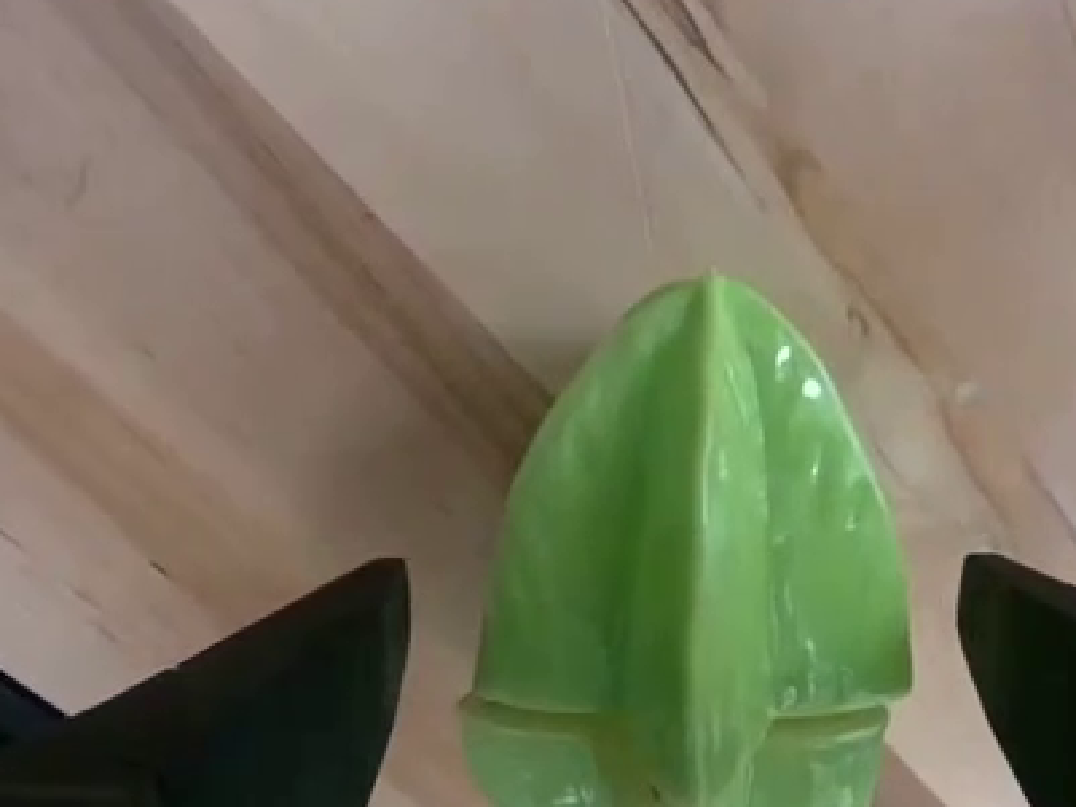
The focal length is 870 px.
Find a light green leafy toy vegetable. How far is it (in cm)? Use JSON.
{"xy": [693, 666], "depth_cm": 8.5}
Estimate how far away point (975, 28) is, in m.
0.099
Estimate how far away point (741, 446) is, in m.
0.086
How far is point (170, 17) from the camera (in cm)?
9.6
